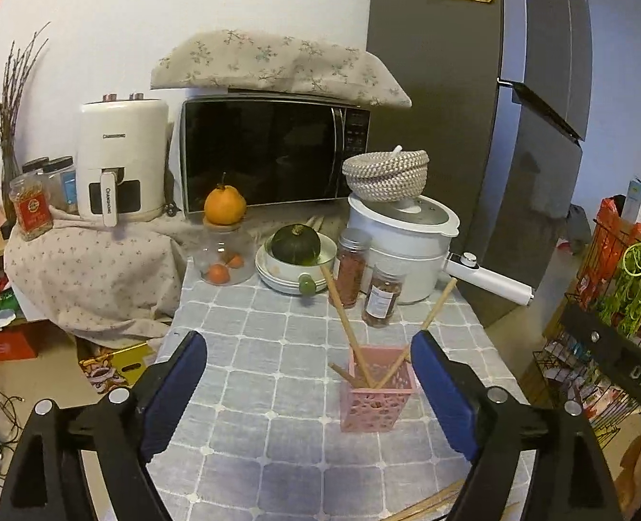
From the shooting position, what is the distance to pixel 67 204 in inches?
21.26

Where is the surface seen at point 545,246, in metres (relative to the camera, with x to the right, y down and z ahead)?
(0.949, -0.055, 0.980)

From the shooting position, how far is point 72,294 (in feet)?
1.673

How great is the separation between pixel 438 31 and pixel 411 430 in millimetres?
933

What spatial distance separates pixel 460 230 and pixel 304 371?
550mm

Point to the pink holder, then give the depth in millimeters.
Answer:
(377, 395), 304 millimeters

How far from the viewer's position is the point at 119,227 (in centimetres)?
55.8

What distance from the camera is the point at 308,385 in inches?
16.07

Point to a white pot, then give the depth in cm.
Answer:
(406,241), 51.2 cm

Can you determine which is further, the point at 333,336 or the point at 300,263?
the point at 300,263

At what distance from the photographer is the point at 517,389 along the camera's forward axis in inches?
15.89

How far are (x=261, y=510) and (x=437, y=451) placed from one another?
0.775 ft

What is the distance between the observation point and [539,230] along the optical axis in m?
0.848

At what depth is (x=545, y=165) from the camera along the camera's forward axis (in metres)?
0.660

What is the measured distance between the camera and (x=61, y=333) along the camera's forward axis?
28.07 inches

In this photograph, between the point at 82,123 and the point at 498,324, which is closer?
the point at 82,123

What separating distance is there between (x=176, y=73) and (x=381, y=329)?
60.1cm

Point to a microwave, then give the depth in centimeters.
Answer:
(272, 150), 61.6 centimeters

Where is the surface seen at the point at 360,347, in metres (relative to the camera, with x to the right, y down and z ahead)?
(0.051, 0.109, 0.359)

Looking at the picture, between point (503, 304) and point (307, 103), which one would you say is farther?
point (503, 304)

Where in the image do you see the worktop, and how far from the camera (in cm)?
(262, 424), 34.1 cm
